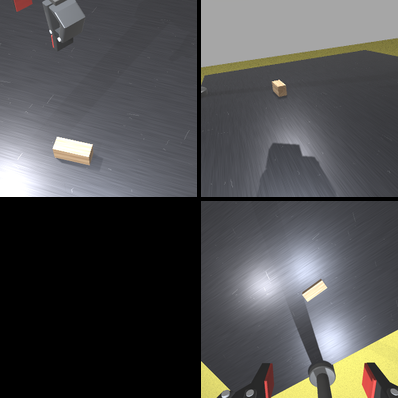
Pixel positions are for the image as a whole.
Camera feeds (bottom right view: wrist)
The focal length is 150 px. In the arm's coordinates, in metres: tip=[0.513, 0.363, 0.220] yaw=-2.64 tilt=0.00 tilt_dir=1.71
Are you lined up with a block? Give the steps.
Block: at (314, 290)
Where the gripper would land: (310, 293)
Gap right in the picture ≈ 0.011 m
Gap up in the picture ≈ 0.010 m
Picture right, in the arm's axes = (cos(yaw), sin(yaw)) = (cos(-2.64), sin(-2.64)) = (-0.877, -0.481)
Picture up, in the arm's axes = (-sin(yaw), cos(yaw)) = (0.481, -0.877)
Move = gap right * picture right + gap up * picture up = 0.011 * (-0.877, -0.481) + 0.010 * (0.481, -0.877) = (-0.005, -0.014) m
Goal = tip + move = (0.513, 0.363) + (-0.005, -0.014) = (0.508, 0.349) m
Distance to move = sqrt((-0.005)^2 + (-0.014)^2) = 0.015 m
Lined up (within 0.02 m)? 0.015 < 0.02, so yes
